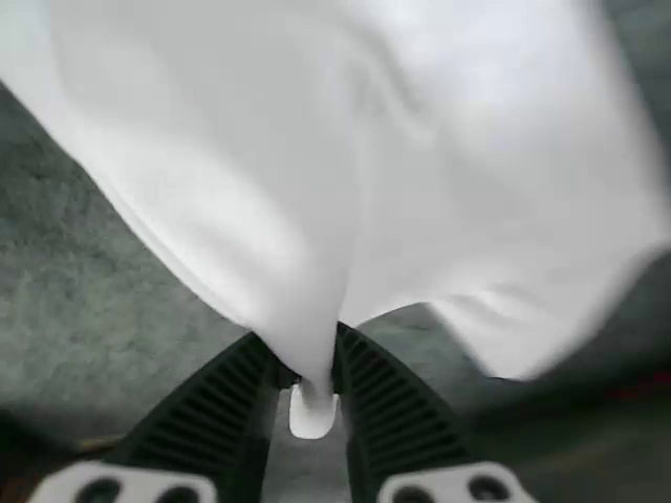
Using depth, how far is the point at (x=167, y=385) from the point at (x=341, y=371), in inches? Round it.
6 inches
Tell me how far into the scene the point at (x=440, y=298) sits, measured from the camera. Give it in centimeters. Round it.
19 centimeters
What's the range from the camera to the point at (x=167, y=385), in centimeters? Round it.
24 centimeters
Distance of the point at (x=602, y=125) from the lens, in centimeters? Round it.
15 centimeters
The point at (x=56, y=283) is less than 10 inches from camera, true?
Yep
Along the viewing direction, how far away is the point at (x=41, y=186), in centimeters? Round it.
18 centimeters
